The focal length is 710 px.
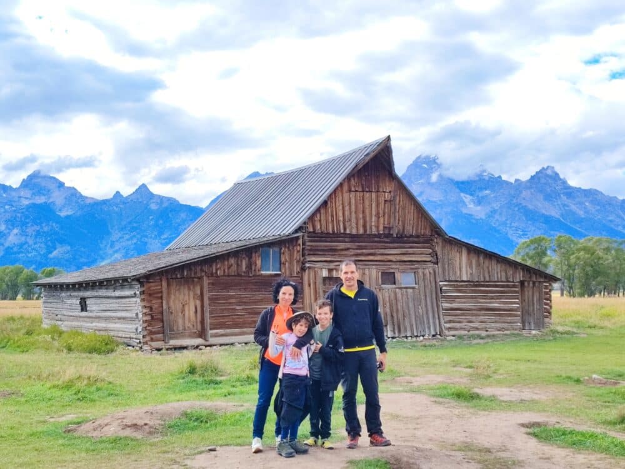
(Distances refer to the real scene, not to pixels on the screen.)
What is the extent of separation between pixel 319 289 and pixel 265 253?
2410 millimetres

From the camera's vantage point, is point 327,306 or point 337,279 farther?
point 337,279

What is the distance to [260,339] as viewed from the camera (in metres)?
7.87

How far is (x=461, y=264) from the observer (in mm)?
28266

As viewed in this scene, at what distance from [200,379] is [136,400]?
2.23 metres

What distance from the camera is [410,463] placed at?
6930 millimetres

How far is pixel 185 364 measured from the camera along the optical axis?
51.2 ft

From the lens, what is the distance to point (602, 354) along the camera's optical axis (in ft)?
66.7

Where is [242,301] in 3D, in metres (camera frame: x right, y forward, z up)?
(-2.37, 24.00, -2.29)

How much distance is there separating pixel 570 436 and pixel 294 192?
69.9 feet

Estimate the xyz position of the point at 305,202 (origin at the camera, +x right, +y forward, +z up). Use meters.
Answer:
(-0.27, 26.83, 1.22)

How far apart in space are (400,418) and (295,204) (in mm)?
17781

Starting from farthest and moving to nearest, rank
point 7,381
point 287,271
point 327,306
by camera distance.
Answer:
point 287,271, point 7,381, point 327,306

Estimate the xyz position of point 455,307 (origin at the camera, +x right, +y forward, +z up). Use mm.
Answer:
(5717, 28109, -2927)

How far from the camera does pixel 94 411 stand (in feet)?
36.9

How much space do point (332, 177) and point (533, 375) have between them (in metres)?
14.0

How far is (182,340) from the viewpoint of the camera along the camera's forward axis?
22766 millimetres

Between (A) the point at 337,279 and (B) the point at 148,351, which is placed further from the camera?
(A) the point at 337,279

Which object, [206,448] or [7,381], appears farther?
[7,381]

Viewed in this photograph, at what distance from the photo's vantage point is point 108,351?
21562 millimetres

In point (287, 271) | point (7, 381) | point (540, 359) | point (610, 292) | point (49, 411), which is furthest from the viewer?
point (610, 292)

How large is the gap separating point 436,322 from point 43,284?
1675 cm

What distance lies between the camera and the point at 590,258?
2872 inches
